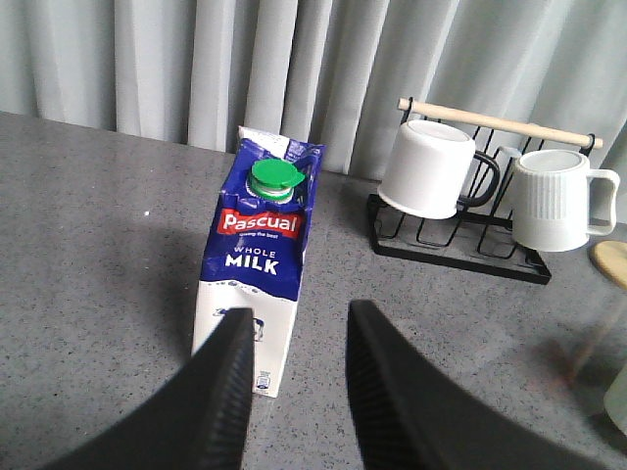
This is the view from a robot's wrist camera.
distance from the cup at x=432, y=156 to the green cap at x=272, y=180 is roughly 26.1 centimetres
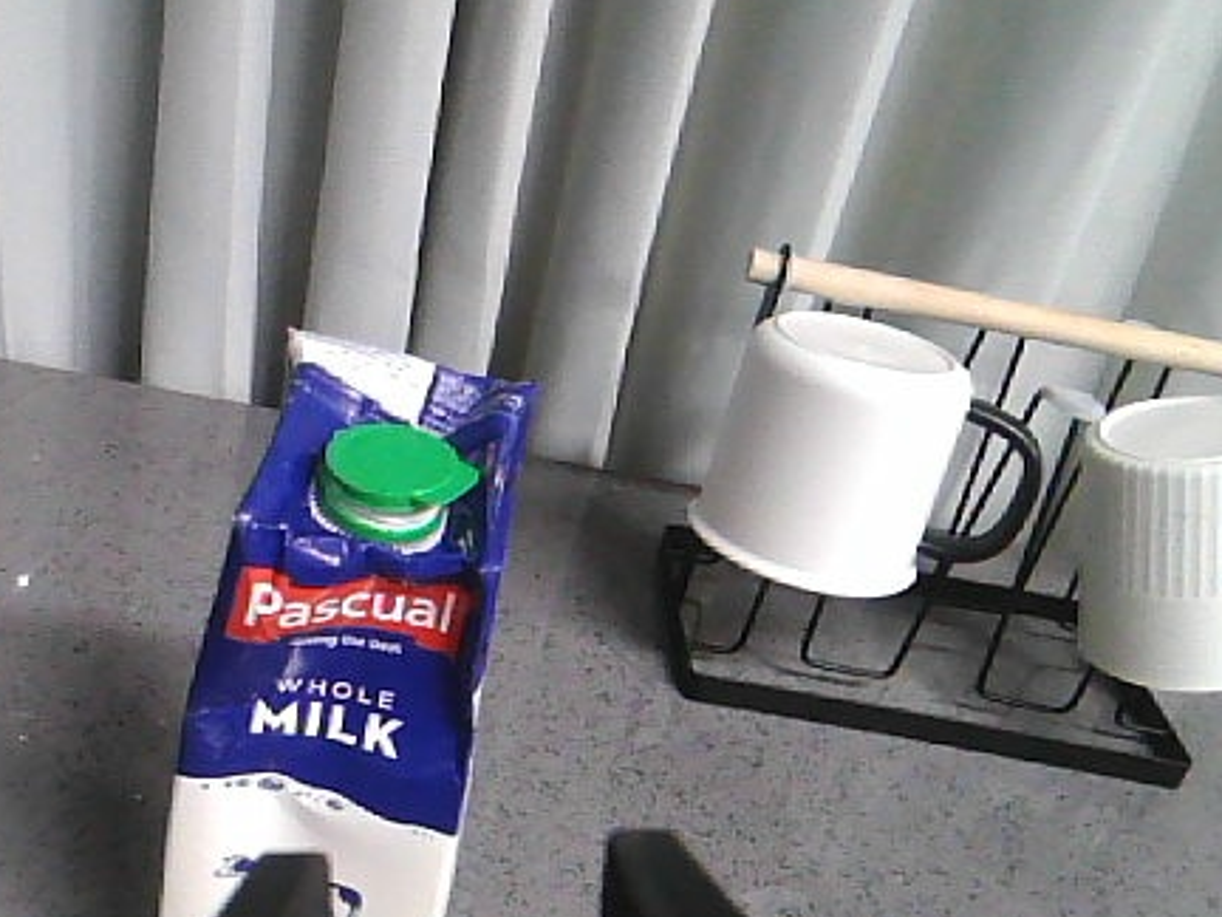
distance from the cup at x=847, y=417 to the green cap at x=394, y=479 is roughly 25.8 centimetres
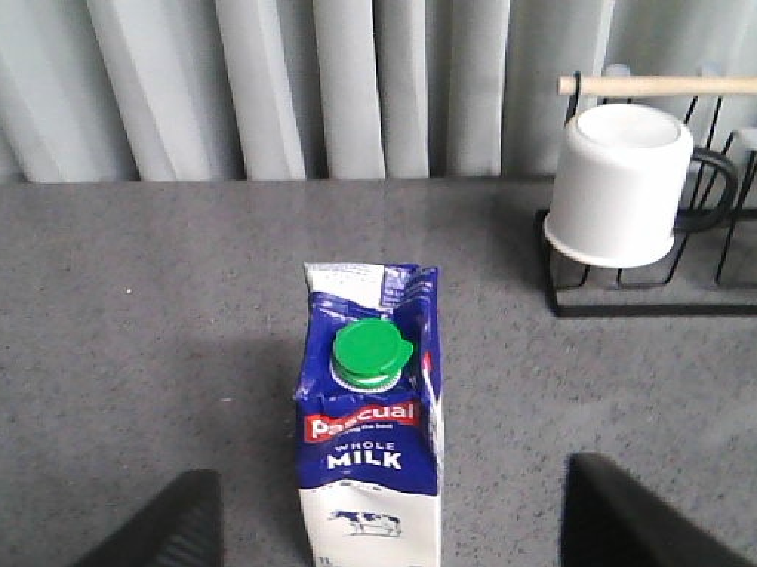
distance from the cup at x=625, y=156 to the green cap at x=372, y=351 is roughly 25.7 centimetres
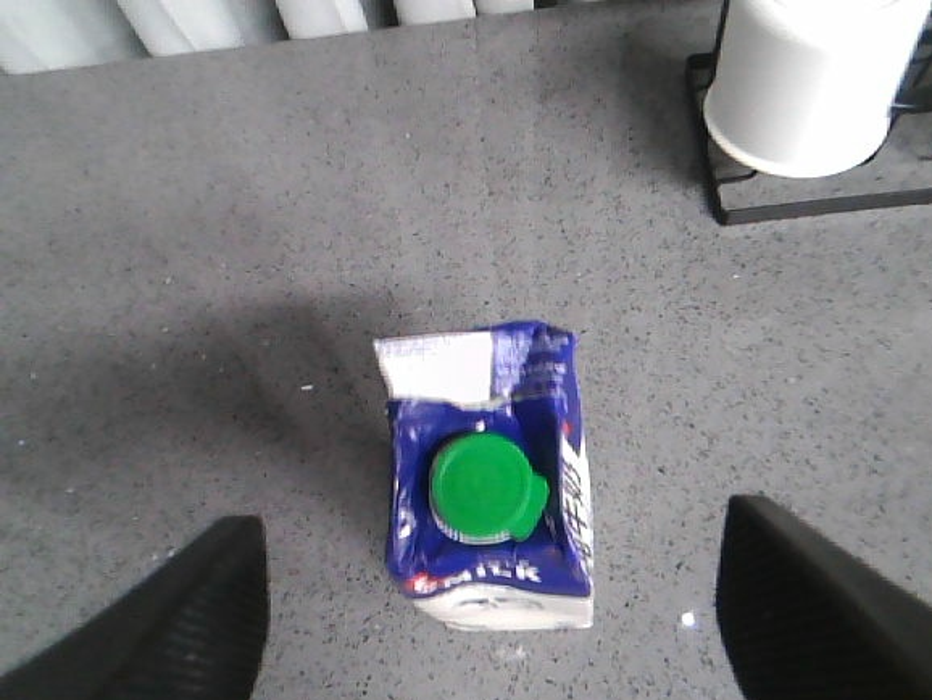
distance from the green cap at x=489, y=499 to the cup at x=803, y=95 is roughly 25.6 centimetres
